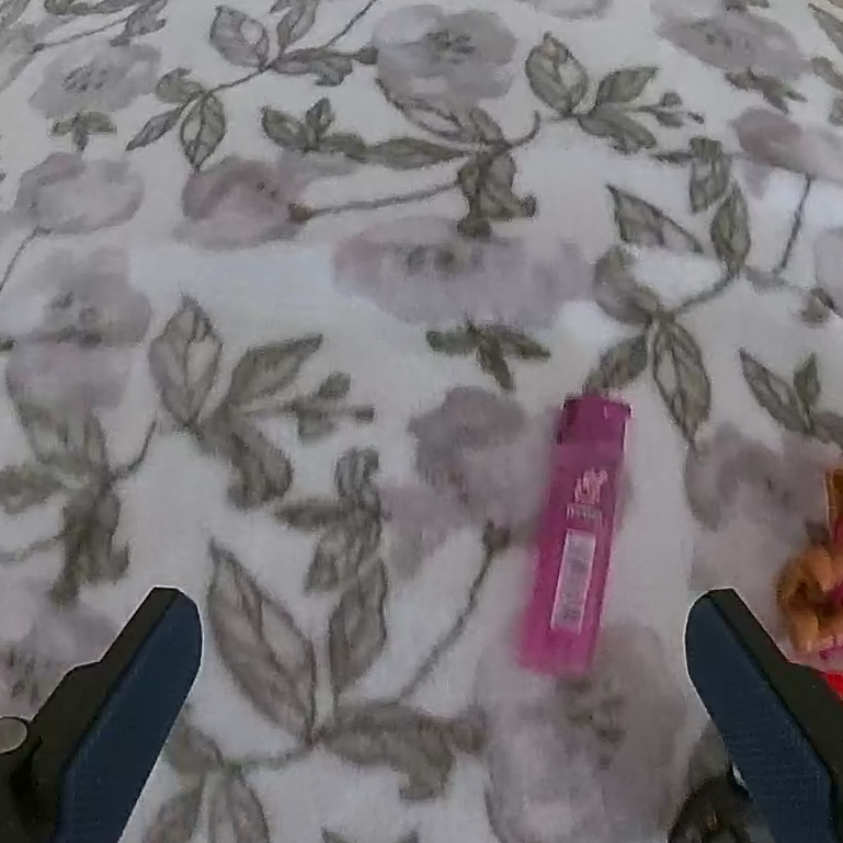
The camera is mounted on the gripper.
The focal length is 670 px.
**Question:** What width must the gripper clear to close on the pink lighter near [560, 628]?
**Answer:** 2.1 centimetres

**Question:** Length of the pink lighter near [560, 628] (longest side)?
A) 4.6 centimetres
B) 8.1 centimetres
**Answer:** B

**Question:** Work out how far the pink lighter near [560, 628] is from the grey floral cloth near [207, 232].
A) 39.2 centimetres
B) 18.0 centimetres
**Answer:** B

